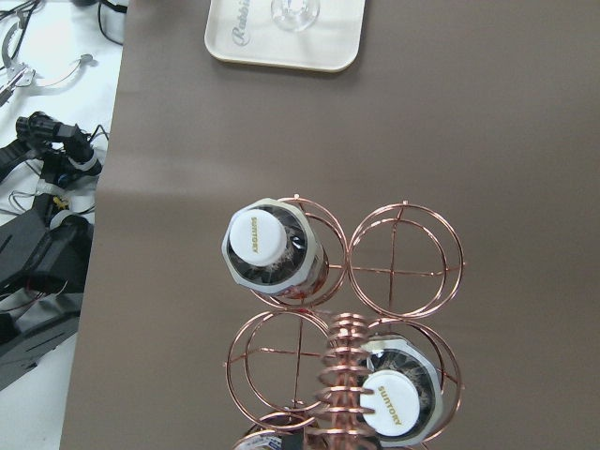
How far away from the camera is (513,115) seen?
0.57 metres

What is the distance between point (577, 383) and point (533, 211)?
0.704 ft

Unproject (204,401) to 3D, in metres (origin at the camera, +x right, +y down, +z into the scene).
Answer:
(-0.122, 0.222, 0.556)

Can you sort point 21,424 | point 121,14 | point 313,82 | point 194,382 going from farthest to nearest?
point 121,14, point 21,424, point 313,82, point 194,382

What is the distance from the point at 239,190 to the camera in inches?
23.09

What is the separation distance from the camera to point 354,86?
1.942ft

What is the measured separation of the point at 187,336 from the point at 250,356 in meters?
0.09

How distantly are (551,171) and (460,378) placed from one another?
287mm

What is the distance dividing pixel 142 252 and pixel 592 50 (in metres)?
0.66

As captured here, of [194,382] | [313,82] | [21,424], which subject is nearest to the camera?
[194,382]

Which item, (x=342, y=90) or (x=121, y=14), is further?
(x=121, y=14)

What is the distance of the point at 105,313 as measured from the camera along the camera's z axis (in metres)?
0.58

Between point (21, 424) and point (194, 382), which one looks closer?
point (194, 382)

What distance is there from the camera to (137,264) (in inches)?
23.00

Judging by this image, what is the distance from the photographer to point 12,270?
539 millimetres

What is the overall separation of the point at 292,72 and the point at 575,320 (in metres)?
0.48

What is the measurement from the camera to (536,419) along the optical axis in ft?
1.71

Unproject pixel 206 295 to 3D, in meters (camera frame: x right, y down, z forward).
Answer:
(-0.123, 0.089, 0.572)

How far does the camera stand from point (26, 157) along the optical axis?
2.253 ft

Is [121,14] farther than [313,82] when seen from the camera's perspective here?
Yes

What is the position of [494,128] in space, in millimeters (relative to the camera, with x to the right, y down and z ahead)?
(253, -129, 569)

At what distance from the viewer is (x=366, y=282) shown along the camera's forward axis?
0.56m

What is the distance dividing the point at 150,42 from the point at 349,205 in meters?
0.37
